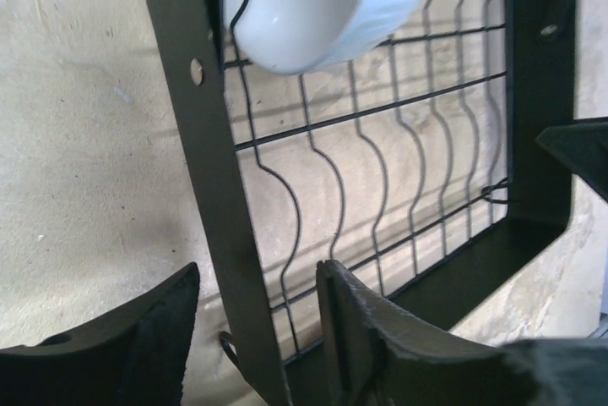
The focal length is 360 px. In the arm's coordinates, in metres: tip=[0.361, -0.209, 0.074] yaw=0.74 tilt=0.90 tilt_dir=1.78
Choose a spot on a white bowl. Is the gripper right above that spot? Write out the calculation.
White bowl: pixel (300, 35)
Where the gripper would land: (210, 244)
Offset right in the picture ≈ 0.003 m
Offset up in the picture ≈ 0.086 m
Picture right, in the arm's axes = (cos(yaw), sin(yaw)) = (cos(0.74), sin(0.74)) = (0.738, 0.674)
Picture up, in the arm's axes = (-sin(yaw), cos(yaw)) = (-0.674, 0.738)
Move = offset right × picture right + offset up × picture up = 0.003 × (0.738, 0.674) + 0.086 × (-0.674, 0.738) = (-0.056, 0.065) m
Target = tip + move = (0.361, -0.209) + (-0.056, 0.065) = (0.305, -0.144) m
Distance to move = √((-0.056)² + 0.065²) = 0.086 m
Lined up (within 0.02 m)? 0.086 ≥ 0.02, so no
